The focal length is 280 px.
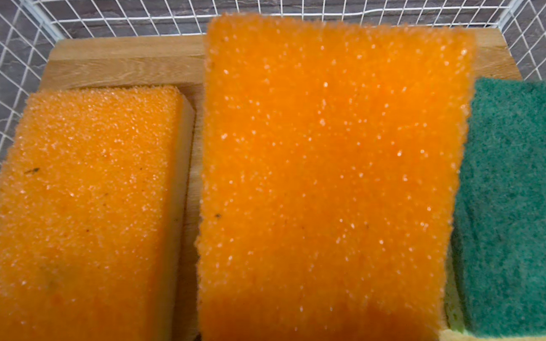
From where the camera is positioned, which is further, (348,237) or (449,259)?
(449,259)

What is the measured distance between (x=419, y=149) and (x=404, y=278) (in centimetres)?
2.8

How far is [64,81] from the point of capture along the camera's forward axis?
182 millimetres

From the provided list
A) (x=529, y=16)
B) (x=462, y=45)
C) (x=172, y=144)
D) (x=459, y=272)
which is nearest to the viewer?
(x=462, y=45)

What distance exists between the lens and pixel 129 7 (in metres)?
0.180

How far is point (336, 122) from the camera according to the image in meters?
0.062

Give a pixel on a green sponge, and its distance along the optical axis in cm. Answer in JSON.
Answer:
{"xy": [534, 218], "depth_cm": 10.8}

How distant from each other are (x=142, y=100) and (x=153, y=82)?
0.036 meters

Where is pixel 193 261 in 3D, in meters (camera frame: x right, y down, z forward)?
(-0.035, 0.039, 0.135)

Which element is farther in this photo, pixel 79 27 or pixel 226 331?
pixel 79 27

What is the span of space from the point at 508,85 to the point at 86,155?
0.208 metres

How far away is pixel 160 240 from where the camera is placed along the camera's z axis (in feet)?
0.396

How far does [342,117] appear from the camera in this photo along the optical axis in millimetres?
62

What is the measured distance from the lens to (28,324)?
112 mm

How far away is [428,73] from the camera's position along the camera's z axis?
0.059 m

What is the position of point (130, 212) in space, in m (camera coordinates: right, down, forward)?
(-0.056, 0.016, 0.125)

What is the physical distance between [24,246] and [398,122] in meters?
0.141

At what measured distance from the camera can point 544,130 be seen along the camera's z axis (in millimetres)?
124
